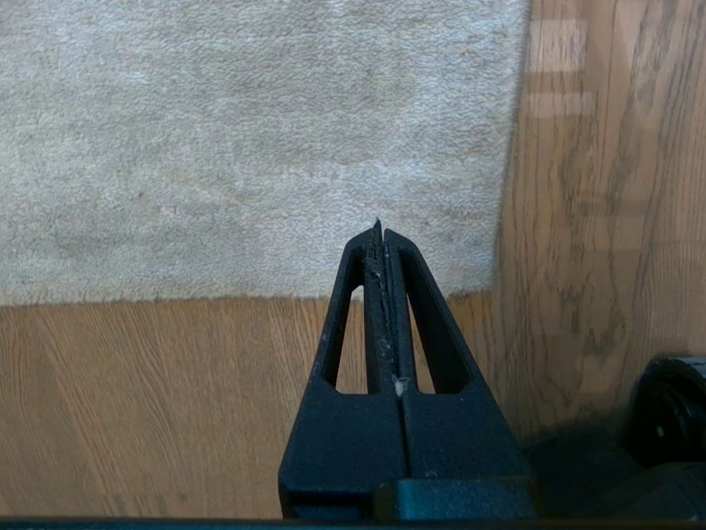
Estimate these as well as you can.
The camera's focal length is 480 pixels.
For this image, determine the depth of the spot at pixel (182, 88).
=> 0.409 m
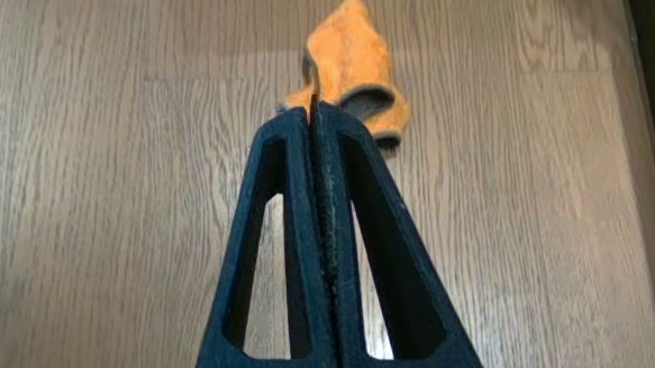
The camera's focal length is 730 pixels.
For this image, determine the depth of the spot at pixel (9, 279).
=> 0.653 m
